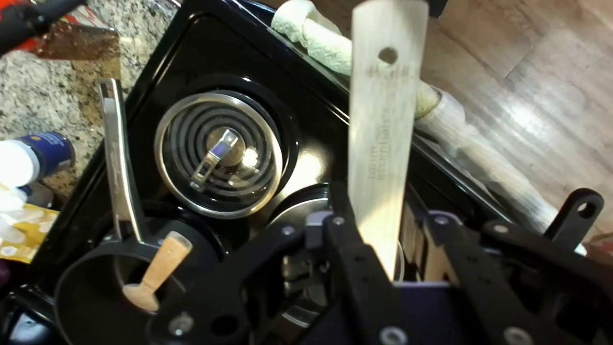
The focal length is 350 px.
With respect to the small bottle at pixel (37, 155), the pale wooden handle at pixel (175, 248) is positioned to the right in the frame.
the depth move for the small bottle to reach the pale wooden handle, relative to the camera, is closer
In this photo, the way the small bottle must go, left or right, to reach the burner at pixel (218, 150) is right.
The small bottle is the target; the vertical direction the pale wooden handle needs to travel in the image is up.
